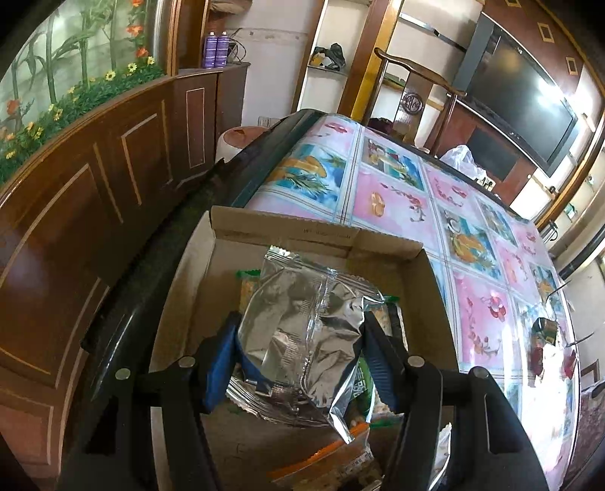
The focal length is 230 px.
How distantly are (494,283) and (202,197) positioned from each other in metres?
0.416

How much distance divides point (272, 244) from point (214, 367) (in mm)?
142

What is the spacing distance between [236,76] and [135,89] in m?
0.676

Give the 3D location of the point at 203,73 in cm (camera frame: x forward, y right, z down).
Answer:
(80.8, -48.2, -88.7)

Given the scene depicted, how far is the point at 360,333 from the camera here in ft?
0.325

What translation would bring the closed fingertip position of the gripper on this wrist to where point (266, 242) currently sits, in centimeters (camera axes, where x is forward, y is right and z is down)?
(7.3, -3.1, -4.5)

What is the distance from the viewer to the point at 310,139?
13.95 inches

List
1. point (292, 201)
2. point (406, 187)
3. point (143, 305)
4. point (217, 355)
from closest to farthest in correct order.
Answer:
point (217, 355) < point (143, 305) < point (292, 201) < point (406, 187)

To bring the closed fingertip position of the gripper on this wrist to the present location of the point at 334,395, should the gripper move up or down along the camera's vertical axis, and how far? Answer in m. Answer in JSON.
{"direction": "down", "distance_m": 0.023}

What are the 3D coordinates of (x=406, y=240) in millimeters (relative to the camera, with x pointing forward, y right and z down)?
(200, 98, -13)

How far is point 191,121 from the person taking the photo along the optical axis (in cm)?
98.1

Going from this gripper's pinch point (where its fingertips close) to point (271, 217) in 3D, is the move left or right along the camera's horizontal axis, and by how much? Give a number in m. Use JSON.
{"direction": "left", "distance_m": 0.024}

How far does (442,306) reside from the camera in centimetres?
17.0

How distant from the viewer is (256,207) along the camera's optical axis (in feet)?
0.789

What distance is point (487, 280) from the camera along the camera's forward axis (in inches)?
10.24

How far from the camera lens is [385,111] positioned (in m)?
1.196

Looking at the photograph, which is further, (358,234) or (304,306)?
(358,234)

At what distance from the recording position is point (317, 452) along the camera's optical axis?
113 millimetres

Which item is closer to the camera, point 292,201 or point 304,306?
point 304,306

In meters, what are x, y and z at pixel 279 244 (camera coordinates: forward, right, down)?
(0.205, -0.019, -0.009)

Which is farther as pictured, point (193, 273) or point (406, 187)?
point (406, 187)

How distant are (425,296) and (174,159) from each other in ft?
4.241

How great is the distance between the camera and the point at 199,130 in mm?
1073

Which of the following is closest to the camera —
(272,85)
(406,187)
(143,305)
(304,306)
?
(304,306)

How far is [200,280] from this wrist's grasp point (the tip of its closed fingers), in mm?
90

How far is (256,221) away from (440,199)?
1.137 feet

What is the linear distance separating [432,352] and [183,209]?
279 millimetres
